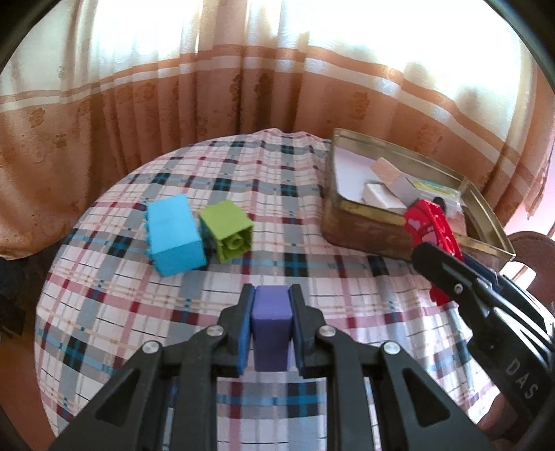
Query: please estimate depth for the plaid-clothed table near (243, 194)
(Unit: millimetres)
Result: 234 millimeters
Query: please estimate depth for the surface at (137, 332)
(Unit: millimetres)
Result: 117 millimeters
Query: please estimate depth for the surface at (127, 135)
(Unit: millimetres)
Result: 694 millimeters
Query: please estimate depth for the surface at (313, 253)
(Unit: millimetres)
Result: 188 millimeters
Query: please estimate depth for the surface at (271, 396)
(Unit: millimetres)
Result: 104 millimeters
